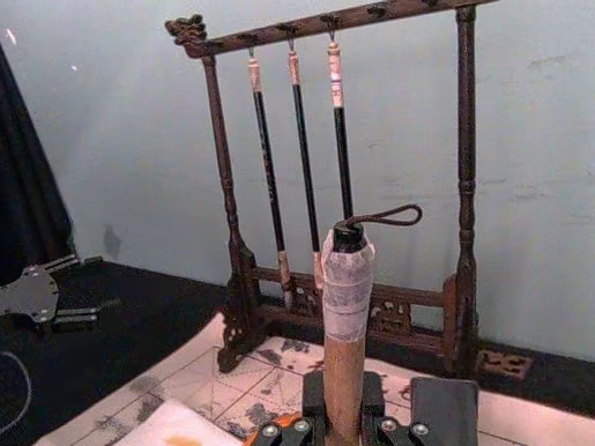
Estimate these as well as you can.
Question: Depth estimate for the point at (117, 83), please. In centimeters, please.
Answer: around 75.4 centimeters

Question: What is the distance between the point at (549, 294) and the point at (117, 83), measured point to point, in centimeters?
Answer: around 69.3 centimeters

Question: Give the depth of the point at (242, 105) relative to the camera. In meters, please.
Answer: around 0.613 meters

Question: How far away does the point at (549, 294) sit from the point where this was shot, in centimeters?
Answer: around 44.2 centimeters

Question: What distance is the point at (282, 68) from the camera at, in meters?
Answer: around 0.554 meters

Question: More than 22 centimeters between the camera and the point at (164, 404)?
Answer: yes

